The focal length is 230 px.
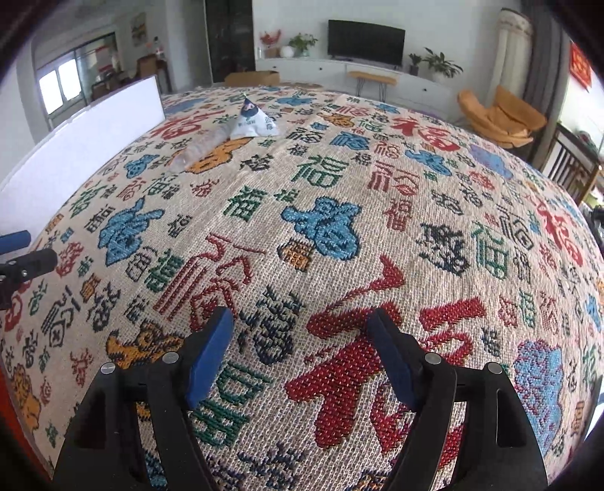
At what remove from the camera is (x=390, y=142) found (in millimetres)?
251

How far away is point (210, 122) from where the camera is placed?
1.014 feet

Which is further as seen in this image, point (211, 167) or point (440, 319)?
point (211, 167)

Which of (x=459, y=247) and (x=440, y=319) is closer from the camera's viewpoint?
(x=440, y=319)

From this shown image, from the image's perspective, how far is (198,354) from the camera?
0.072 metres

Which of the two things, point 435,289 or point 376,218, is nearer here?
point 435,289

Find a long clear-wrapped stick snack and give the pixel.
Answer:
(201, 146)

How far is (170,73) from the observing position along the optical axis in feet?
8.856

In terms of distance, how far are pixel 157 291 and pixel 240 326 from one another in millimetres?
62

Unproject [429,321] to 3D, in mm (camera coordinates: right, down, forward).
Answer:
(76, 41, 116)

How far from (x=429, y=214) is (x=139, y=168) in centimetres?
32.7

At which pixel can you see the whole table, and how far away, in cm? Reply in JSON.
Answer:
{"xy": [415, 226], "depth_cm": 16.3}

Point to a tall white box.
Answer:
(76, 159)

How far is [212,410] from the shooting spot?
8.7cm

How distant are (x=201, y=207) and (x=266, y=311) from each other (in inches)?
4.22

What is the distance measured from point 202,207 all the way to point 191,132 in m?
0.196

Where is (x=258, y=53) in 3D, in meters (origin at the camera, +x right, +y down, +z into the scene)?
(-0.518, -2.484, 2.140)

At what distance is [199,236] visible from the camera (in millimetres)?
158

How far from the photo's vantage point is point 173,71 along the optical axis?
2.692 metres

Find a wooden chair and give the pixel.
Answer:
[573,166]

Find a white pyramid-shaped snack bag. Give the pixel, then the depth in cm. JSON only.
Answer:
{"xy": [253, 122], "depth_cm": 24.2}

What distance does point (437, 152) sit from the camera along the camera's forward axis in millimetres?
252
